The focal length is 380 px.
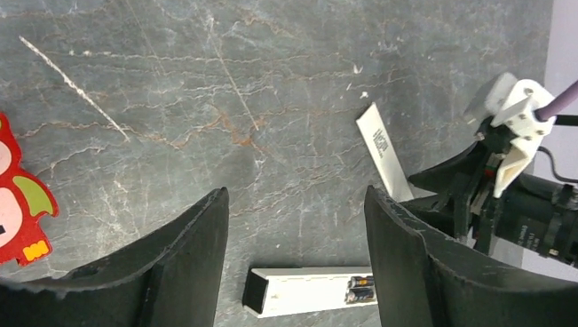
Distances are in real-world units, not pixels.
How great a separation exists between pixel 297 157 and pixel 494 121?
14.2 cm

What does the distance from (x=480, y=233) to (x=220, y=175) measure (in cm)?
20.2

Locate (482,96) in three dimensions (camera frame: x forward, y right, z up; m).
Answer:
(0.253, 0.132, 0.046)

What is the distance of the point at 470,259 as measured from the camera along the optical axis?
81 millimetres

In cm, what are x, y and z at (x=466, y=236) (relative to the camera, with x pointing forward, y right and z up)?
(30.1, 14.1, -5.8)

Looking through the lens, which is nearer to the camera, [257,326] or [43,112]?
[43,112]

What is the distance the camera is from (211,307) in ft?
0.40

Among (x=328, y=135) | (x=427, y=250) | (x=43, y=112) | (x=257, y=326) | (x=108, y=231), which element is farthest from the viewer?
(x=328, y=135)

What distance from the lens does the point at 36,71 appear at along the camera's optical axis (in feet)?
0.62

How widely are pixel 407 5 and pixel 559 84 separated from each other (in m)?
0.52

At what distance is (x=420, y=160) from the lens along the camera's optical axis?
1.378ft

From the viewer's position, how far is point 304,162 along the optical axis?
308mm

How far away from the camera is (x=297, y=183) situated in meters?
0.31

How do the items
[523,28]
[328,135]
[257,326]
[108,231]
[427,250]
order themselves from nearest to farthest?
[427,250]
[108,231]
[257,326]
[328,135]
[523,28]

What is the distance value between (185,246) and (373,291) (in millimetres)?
294

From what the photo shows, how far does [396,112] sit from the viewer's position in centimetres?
38.2

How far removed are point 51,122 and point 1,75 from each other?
2.9cm

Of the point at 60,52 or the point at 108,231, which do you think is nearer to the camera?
the point at 60,52

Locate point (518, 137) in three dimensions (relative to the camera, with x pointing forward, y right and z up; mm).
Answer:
(243, 150, 17)

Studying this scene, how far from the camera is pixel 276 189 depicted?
29.3cm

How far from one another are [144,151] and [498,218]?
0.842ft

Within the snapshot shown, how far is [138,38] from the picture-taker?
0.21 meters
